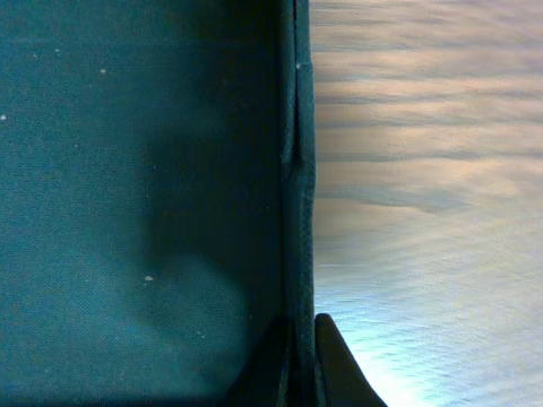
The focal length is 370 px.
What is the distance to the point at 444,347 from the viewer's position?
0.481 feet

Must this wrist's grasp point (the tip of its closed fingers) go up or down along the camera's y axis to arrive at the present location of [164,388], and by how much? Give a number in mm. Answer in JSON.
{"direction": "down", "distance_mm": 36}

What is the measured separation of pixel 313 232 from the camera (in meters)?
0.15

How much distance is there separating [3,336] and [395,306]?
0.489ft

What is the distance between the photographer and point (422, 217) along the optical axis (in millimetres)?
149

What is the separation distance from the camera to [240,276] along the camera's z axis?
0.14 m

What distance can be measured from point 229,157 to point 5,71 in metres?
0.09

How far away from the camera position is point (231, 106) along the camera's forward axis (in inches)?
5.72

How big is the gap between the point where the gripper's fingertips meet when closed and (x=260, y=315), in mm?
50

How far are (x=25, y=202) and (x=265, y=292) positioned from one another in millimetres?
96

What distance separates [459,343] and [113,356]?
138 millimetres

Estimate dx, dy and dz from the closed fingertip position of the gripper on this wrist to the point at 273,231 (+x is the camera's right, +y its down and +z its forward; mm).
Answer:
(-6, -23, 49)

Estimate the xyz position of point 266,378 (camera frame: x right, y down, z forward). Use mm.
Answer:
(-1, 30, 62)

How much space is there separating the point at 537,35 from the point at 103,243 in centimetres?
20.4

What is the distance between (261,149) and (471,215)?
9.2 centimetres

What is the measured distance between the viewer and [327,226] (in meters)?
0.15

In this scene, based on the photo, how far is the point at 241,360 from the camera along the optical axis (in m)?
0.14

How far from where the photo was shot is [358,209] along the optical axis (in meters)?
0.15

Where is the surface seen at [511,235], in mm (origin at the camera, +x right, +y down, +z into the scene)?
(104, 14, 150)

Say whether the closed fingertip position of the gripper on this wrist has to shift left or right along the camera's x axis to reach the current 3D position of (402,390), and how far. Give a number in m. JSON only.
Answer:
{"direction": "right", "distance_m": 0.047}

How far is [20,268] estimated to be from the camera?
143 millimetres

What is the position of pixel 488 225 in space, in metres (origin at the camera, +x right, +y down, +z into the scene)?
(0.093, 0.009, 0.150)
